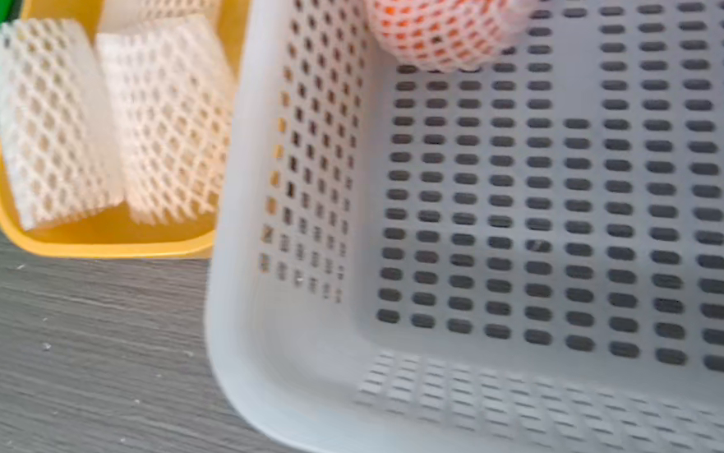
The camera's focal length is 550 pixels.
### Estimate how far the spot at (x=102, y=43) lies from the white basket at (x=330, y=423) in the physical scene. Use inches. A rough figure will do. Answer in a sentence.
The distance from the white basket at (x=330, y=423) to the spot at (x=102, y=43) is 8 inches.

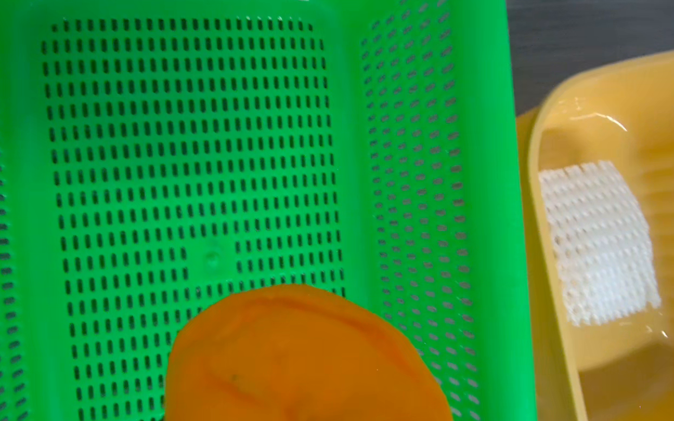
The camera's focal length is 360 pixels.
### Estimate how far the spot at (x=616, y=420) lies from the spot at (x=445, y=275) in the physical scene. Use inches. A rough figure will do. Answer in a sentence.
The distance from the spot at (x=445, y=275) to the spot at (x=616, y=420) is 9 inches.

